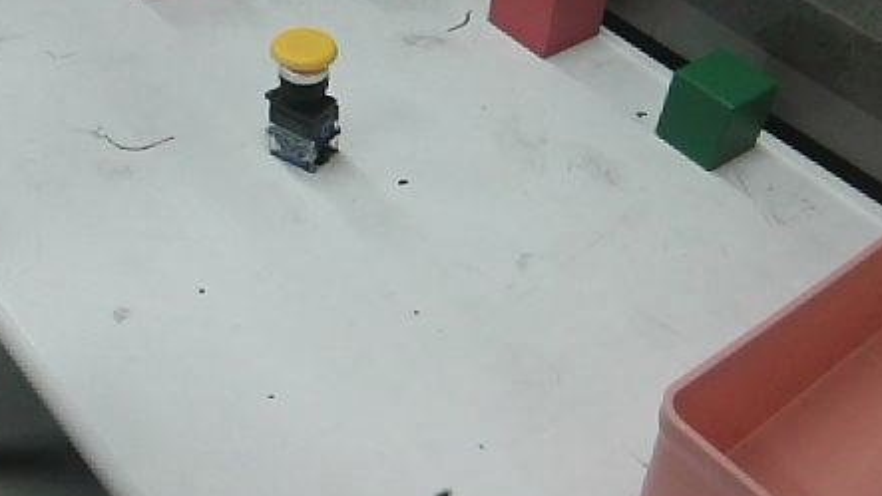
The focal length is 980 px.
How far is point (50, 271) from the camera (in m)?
0.524
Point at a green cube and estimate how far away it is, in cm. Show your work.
Location: (719, 98)
Edges: (690, 156), (739, 58)
Size in the image = sqrt((739 - 690)^2 + (156 - 58)^2) = 110 px
Actual size ≈ 6.7 cm
Distance = focal length * actual size / size in the image = 980 * 6.7 / 110 = 59.7 cm
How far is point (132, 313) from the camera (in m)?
0.511
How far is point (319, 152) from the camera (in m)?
0.593
